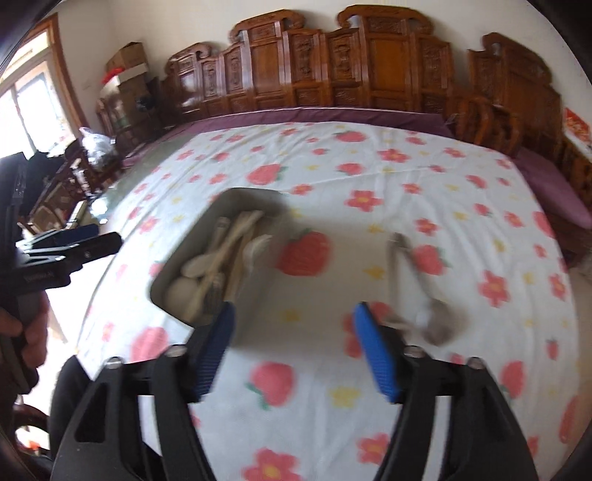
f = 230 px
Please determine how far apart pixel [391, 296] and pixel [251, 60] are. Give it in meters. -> My estimate is 1.516 m.
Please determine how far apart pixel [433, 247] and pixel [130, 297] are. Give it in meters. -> My estimate is 0.466 m.
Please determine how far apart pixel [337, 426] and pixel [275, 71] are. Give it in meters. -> My estimate is 1.515 m.
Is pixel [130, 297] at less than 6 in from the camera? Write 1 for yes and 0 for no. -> 0
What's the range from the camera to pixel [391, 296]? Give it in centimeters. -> About 24.0 cm from the camera.
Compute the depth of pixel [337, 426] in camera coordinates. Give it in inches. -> 6.4 in.
